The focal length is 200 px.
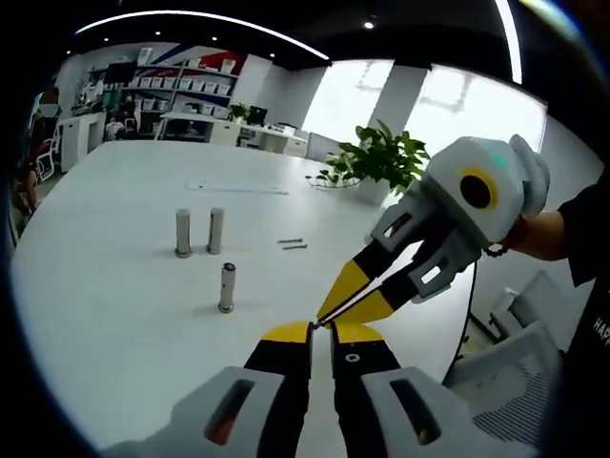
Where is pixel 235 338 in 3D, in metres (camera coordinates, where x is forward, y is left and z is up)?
(0.175, 0.083, -0.109)

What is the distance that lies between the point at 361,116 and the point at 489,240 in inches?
139.43

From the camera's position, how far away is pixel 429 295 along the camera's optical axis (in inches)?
4.80

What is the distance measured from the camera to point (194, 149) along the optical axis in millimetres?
689

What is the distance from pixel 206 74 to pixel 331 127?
11.203 feet

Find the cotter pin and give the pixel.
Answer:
(324, 325)

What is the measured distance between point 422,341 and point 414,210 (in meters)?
0.239

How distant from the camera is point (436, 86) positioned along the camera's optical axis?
6.108ft

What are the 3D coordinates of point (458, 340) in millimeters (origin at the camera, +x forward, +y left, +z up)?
(273, -269, -205)

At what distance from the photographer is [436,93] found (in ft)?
6.194

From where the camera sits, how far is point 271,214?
1.436 ft

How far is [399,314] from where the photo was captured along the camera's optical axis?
295 millimetres

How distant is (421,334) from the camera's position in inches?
10.47

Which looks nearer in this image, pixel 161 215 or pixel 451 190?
pixel 451 190

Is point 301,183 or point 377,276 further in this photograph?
point 301,183

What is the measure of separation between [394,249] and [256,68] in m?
6.029

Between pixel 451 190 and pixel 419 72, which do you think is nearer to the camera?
pixel 451 190

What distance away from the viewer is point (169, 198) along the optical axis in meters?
0.332
